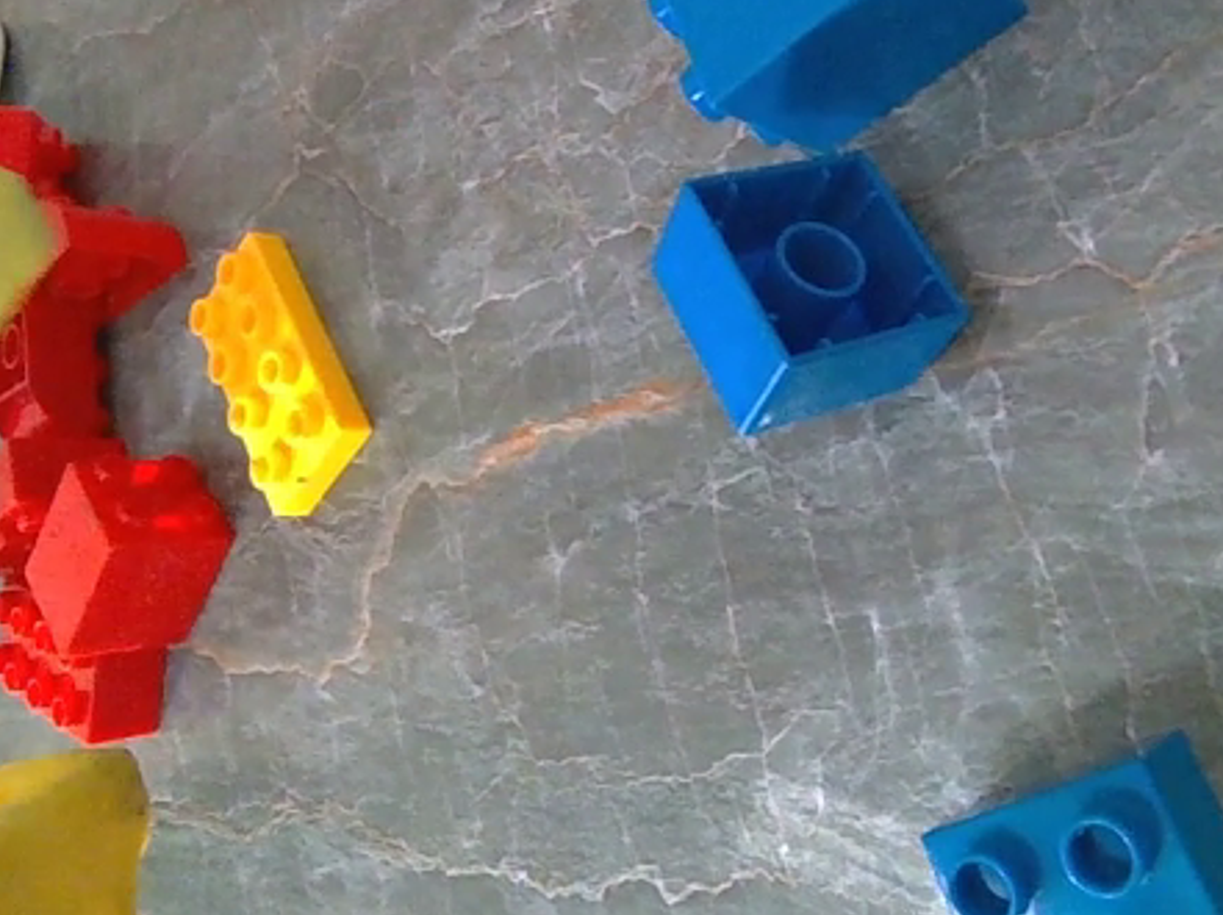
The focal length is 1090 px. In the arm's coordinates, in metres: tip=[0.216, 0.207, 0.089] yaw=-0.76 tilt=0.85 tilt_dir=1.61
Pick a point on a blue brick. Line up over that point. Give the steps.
Blue brick: at (1107, 905)
Where the gripper would land: (1033, 687)
Error right in the image ≈ 0.015 m
Error up in the image ≈ -0.022 m
Image right, in the arm's axes = (cos(yaw), sin(yaw)) = (cos(-0.76), sin(-0.76)) = (0.725, -0.689)
Image up, in the arm's axes = (-sin(yaw), cos(yaw)) = (0.689, 0.725)
Move = error right × image right + error up × image up = 0.015 × (0.725, -0.689) + (-0.022) × (0.689, 0.725) = (-0.004, -0.026) m
Goal = tip + move = (0.216, 0.207) + (-0.004, -0.026) = (0.212, 0.181) m
Distance to move = √((-0.004)² + (-0.026)²) = 0.026 m
Lined up before the move (within 0.02 m)? 0.026 ≥ 0.02, so no
